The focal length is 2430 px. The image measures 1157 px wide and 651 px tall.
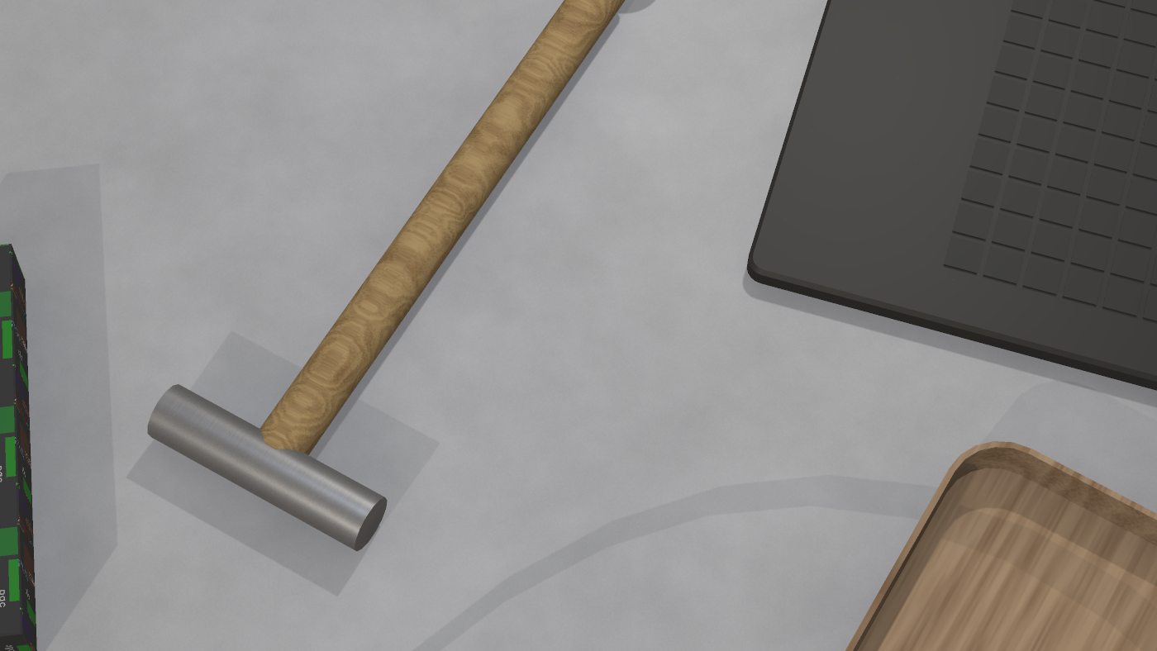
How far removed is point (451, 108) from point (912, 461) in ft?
0.937

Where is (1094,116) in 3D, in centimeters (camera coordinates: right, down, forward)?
(25.1, -10.1, 117.9)

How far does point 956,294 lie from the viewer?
44.62 inches

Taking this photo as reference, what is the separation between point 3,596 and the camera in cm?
103.0

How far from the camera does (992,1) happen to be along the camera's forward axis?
1212mm

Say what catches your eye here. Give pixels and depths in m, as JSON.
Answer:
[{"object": "hammer", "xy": [378, 308], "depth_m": 1.110}]

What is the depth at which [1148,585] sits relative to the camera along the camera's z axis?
1.077 metres

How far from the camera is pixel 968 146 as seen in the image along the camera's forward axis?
1.171 metres

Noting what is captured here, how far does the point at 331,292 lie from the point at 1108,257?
0.366 m

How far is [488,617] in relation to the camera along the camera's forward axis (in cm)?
106.7

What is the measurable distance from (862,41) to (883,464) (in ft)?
0.735

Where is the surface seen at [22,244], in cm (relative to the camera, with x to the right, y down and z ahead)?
(-26.4, -3.9, 115.1)

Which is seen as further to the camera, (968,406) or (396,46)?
(396,46)

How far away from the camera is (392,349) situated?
1.128 m

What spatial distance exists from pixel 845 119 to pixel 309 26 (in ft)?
0.888

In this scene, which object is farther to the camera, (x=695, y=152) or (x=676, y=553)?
(x=695, y=152)

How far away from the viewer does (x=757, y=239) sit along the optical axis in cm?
114.5

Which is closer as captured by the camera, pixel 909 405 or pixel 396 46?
pixel 909 405
